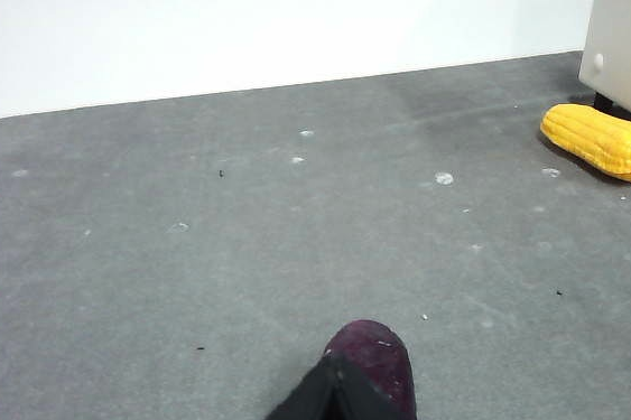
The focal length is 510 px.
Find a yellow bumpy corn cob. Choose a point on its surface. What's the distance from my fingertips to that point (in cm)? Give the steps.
Where the fingertips would meet: at (337, 391), depth ≈ 12.3 cm
Yellow bumpy corn cob: at (628, 150), depth ≈ 39.5 cm
Forward = object depth - fingertip depth = 39.5 - 12.3 = 27.2 cm
Right of the fingertips ≈ 22.6 cm
Down from the fingertips ≈ -12.2 cm
Distance = √(forward² + right² + down²) = √(27.2² + 22.6² + (-12.2)²) = 37.4 cm
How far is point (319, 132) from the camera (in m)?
0.560
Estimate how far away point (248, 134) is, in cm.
56.8
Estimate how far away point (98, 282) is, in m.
0.355
